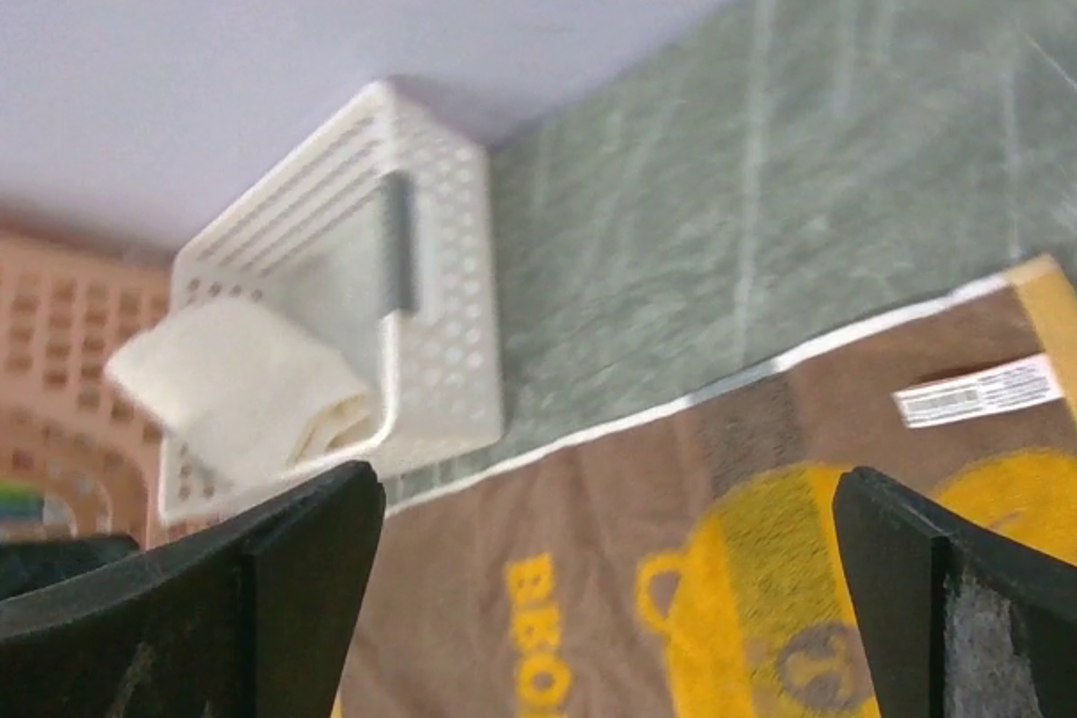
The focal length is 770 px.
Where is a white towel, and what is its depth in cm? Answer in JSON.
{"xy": [242, 385], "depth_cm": 53.0}
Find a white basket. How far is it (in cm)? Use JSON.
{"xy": [310, 216], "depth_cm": 54.9}
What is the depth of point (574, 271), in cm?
43.0
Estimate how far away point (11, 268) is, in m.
0.519
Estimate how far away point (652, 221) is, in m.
0.399
